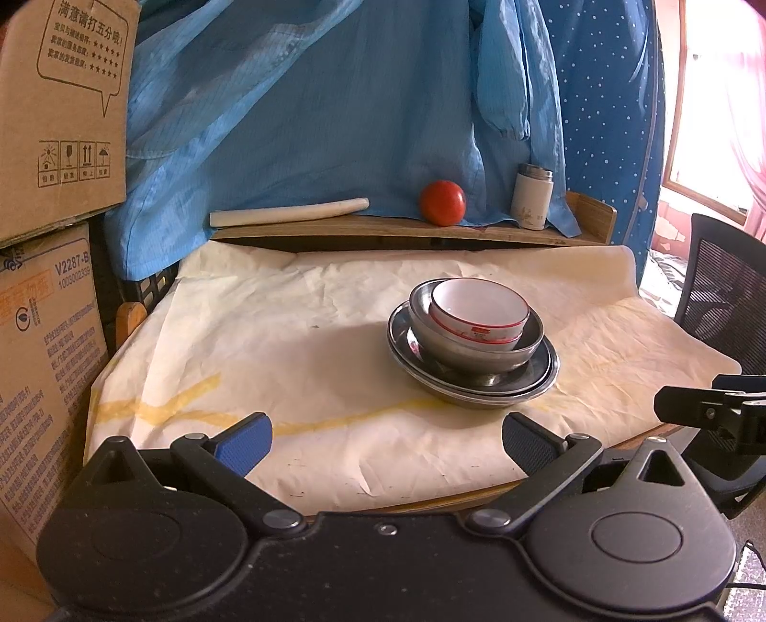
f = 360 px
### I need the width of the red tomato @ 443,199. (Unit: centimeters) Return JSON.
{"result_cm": 6.8}

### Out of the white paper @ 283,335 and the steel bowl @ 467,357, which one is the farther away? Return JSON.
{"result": "white paper"}

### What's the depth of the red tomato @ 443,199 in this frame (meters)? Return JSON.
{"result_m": 0.491}

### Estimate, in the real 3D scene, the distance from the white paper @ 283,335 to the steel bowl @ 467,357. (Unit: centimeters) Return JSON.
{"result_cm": 18.4}

